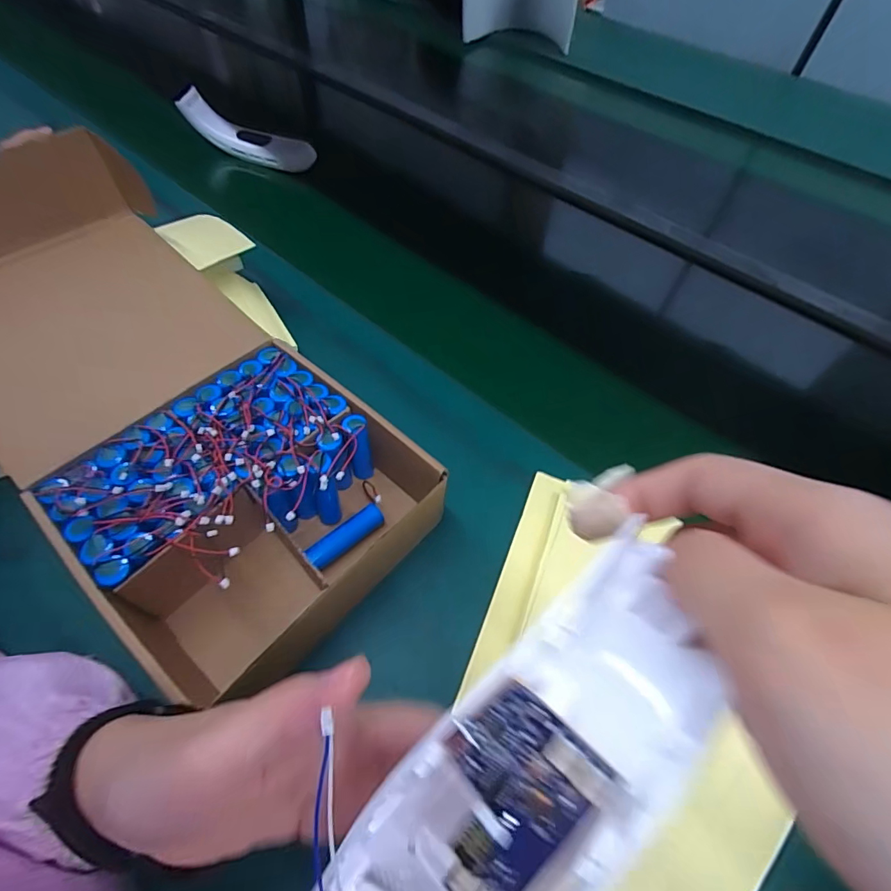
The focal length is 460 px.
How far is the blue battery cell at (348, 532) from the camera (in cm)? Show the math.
Edges: (309, 564), (380, 510)
Real size ≈ 6.8 cm
Size in the image = √((380 − 309)² + (564 − 510)²) = 89 px
Depth = focal length × real size ÷ size in the image = 460 × 6.8 ÷ 89 = 35.1 cm
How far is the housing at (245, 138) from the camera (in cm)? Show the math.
Edges: (175, 102), (310, 168)
Real size ≈ 22.5 cm
Size in the image = √((310 − 175)² + (168 − 102)²) = 150 px
Depth = focal length × real size ÷ size in the image = 460 × 22.5 ÷ 150 = 69.0 cm
